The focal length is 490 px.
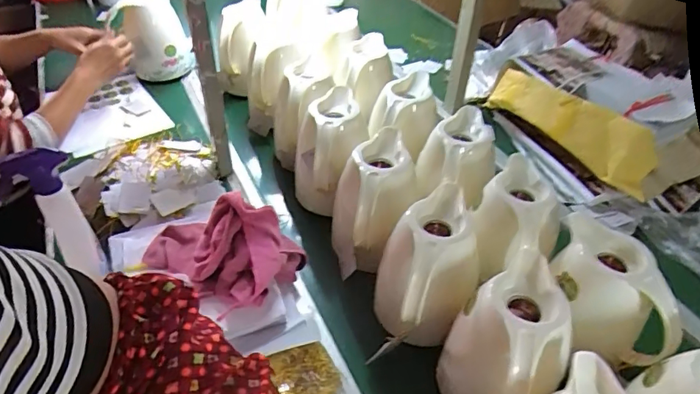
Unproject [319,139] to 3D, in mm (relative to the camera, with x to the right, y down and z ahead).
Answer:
(-51, -95, 811)

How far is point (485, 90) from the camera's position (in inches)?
47.29

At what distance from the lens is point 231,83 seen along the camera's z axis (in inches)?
42.03

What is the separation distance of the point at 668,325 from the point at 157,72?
41.77 inches

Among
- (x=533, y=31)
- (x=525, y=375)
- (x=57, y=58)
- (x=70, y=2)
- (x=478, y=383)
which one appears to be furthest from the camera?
(x=70, y=2)

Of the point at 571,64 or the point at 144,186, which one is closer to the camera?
the point at 144,186

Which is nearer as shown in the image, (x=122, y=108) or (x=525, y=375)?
(x=525, y=375)

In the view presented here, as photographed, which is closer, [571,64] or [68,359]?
[68,359]

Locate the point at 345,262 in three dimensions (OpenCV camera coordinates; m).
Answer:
(-0.008, 0.110, 0.816)

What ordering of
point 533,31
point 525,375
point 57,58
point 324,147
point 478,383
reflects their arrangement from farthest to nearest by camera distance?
point 533,31, point 57,58, point 324,147, point 478,383, point 525,375

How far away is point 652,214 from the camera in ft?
3.058

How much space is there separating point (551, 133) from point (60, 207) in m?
0.866

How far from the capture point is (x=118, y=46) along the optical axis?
37.41 inches

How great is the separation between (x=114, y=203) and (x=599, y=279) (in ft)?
2.519

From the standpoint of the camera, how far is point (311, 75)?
0.875 meters

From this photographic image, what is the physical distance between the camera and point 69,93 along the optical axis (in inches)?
42.53

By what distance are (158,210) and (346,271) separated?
35.3 centimetres

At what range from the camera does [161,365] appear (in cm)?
30.5

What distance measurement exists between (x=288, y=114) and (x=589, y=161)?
58.4 cm

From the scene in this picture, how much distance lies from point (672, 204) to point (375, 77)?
63.1 cm

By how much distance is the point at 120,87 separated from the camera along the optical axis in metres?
1.086

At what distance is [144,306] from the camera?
1.084 ft

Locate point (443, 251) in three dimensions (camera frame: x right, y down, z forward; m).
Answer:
(0.119, 0.069, 0.617)
